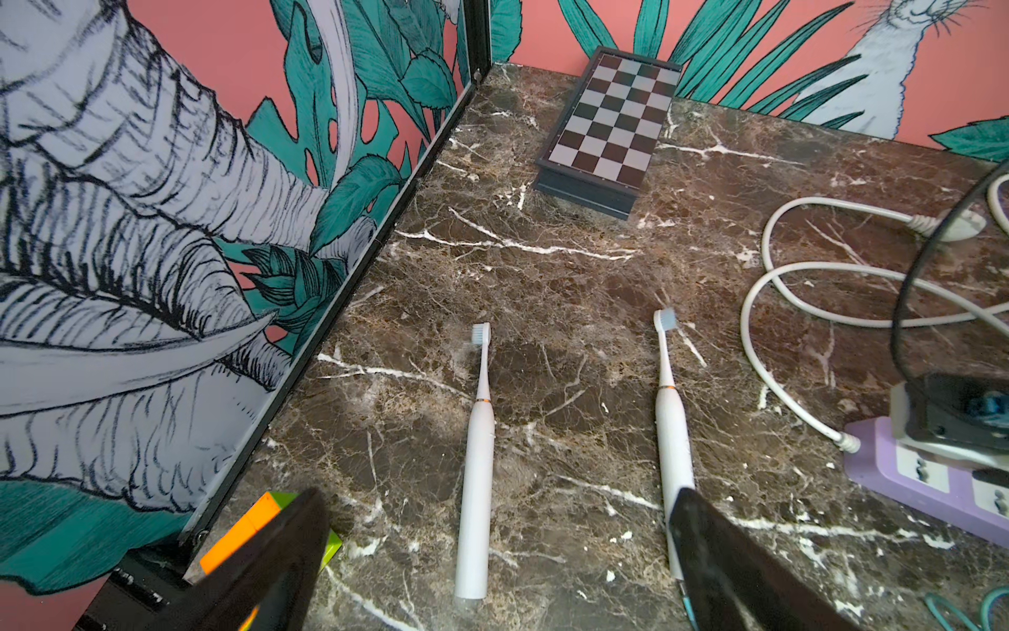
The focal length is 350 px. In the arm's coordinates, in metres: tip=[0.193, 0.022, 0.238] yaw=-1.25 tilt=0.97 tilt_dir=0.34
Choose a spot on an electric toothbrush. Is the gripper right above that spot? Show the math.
Electric toothbrush: at (673, 432)
Going straight down, the gripper lands at: (501, 510)
Gap right in the image: about 0.147 m
Gap up in the image: about 0.055 m
Image right, in the arm's axes = (cos(yaw), sin(yaw)) = (cos(-1.25), sin(-1.25)) = (0.315, -0.949)
Image up, in the arm's axes = (-sin(yaw), cos(yaw)) = (0.949, 0.315)
Move = gap right * image right + gap up * image up = 0.147 * (0.315, -0.949) + 0.055 * (0.949, 0.315) = (0.099, -0.122) m
Goal = tip + move = (0.193, 0.022) + (0.099, -0.122) = (0.292, -0.100) m
Length of the move = sqrt(0.099^2 + (-0.122)^2) = 0.157 m
Lined up (within 0.02 m)? 0.157 >= 0.02, so no
